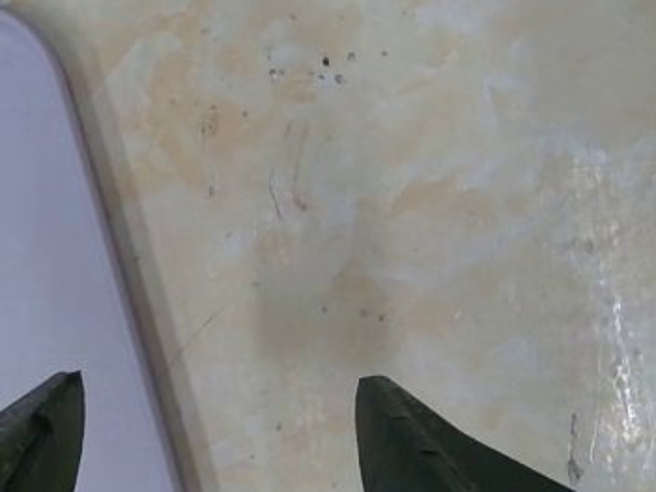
Q: depth check: the point at column 436, row 408 vs the point at column 434, row 418, which is farther
A: The point at column 436, row 408.
Q: Give me the depth of the point at column 122, row 483. Give it in millimeters.
A: 248 mm.
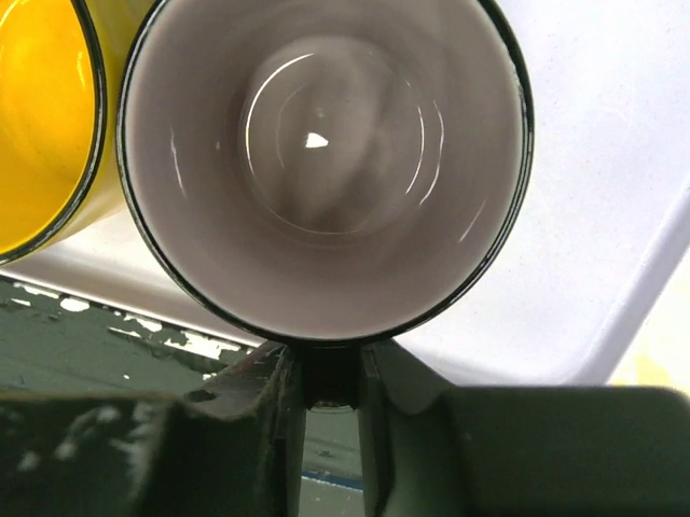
Q: depth check: the point at column 364, row 195 vs the point at column 404, row 245, which is farther
A: The point at column 364, row 195.
Q: Give me the depth of the point at column 592, row 417. Give it in millimeters.
A: 33 mm.
